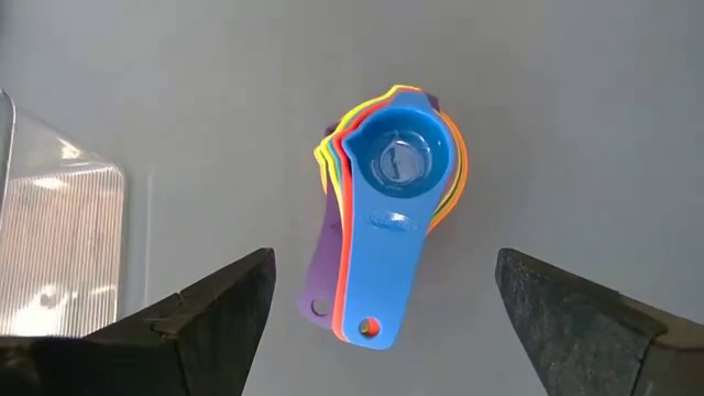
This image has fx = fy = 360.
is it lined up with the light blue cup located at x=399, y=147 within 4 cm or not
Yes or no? Yes.
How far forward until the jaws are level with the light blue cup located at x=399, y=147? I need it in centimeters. Approx. 10.0 cm.
